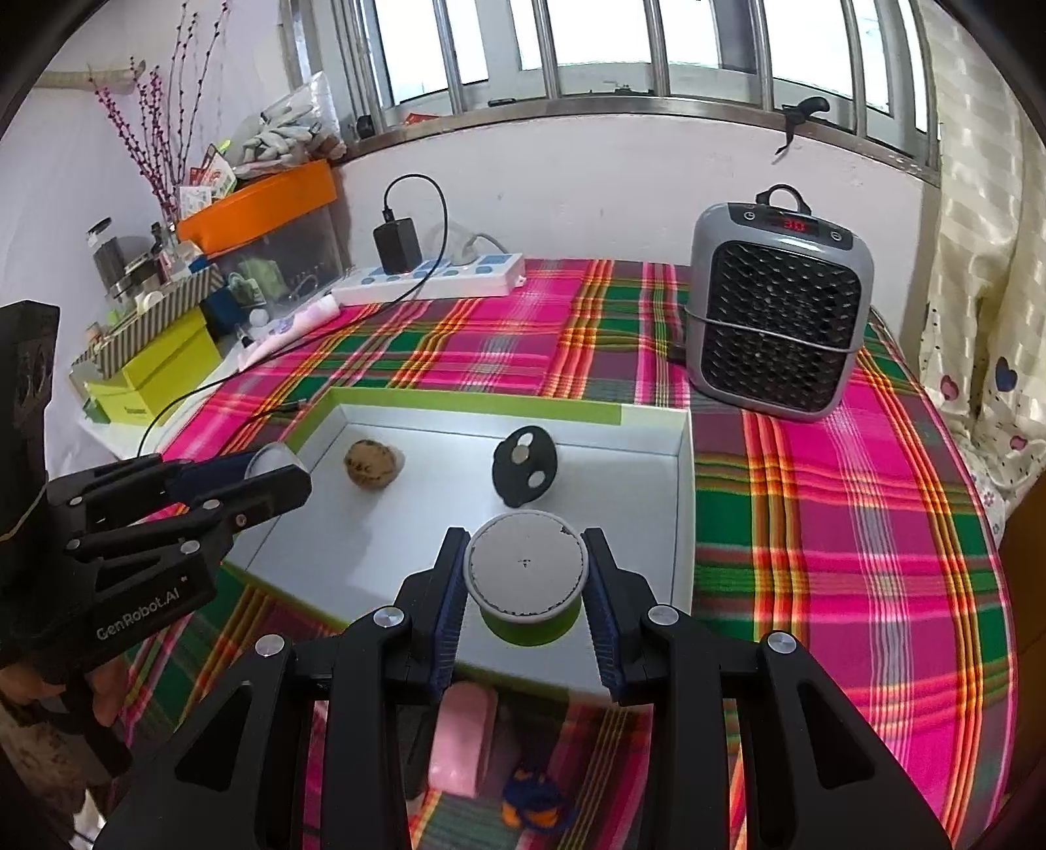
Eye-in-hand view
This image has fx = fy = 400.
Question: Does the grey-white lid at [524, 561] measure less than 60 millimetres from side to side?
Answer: Yes.

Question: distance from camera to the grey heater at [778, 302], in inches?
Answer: Looks like 7.2 inches.

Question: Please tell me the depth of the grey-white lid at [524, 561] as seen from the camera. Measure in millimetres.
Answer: 103 millimetres or so.

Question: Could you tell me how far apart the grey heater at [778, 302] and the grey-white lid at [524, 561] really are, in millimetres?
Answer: The distance is about 198 millimetres.

